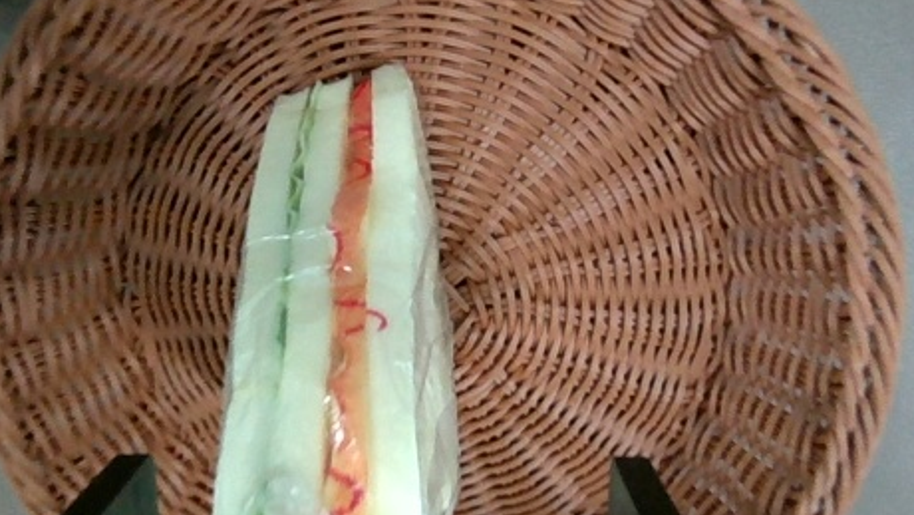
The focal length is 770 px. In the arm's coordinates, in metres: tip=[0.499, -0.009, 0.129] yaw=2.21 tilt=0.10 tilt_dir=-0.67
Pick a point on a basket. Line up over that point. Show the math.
Basket: at (668, 211)
Where the gripper would land: (402, 429)
Error right in the picture: about 0.079 m
Error up in the picture: about 0.036 m
Picture right, in the arm's axes = (cos(yaw), sin(yaw)) = (cos(2.21), sin(2.21)) = (-0.597, 0.803)
Picture up, in the arm's axes = (-sin(yaw), cos(yaw)) = (-0.803, -0.597)
Move = error right * picture right + error up * picture up = 0.079 * (-0.597, 0.803) + 0.036 * (-0.803, -0.597) = (-0.076, 0.042) m
Goal = tip + move = (0.499, -0.009) + (-0.076, 0.042) = (0.423, 0.033) m
Length of the move = sqrt((-0.076)^2 + 0.042^2) = 0.087 m
Lined up before the move (within 0.02 m)? 0.087 >= 0.02, so no
